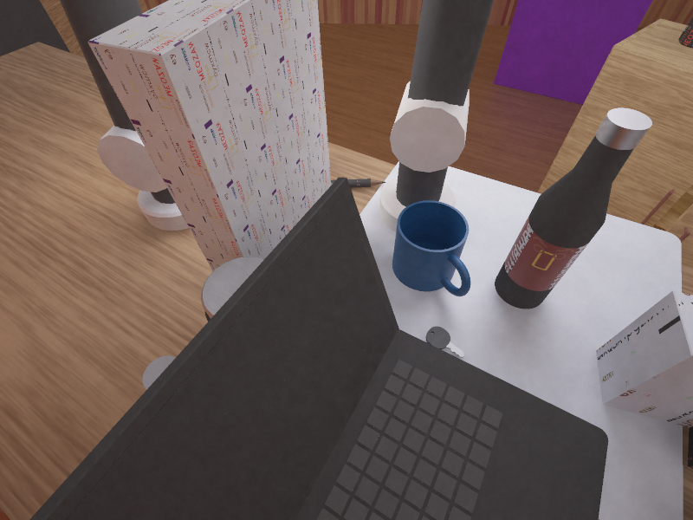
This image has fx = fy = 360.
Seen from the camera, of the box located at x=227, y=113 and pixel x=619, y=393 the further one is pixel x=619, y=393.
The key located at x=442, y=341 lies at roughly 40.6 cm from the camera.
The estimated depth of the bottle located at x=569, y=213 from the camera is 31.9 cm.
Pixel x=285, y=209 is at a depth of 37.9 cm.
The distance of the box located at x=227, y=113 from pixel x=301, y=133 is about 12.1 cm.
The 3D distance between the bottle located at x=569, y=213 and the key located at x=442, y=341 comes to 18.3 cm.
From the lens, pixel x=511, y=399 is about 35.7 cm away.
